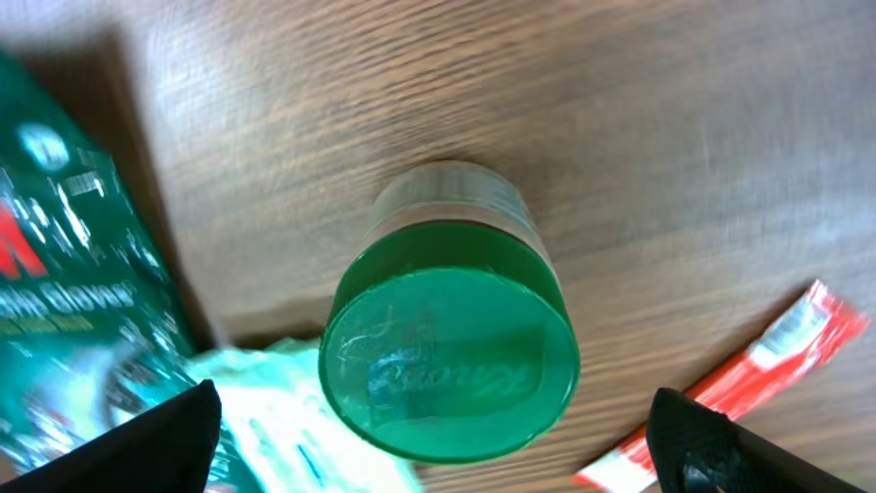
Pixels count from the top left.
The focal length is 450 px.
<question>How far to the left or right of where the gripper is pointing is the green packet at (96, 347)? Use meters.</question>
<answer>0.16 m left</answer>
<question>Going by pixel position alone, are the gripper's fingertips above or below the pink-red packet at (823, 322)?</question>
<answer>below</answer>
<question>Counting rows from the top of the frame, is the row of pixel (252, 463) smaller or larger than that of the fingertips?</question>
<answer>larger</answer>
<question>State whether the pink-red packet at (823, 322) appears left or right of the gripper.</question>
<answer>right</answer>
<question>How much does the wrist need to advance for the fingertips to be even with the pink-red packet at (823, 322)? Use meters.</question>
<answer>around 0.09 m</answer>
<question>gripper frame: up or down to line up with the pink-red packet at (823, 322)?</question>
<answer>down</answer>
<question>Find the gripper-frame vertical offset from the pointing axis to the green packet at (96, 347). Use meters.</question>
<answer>0.06 m down</answer>
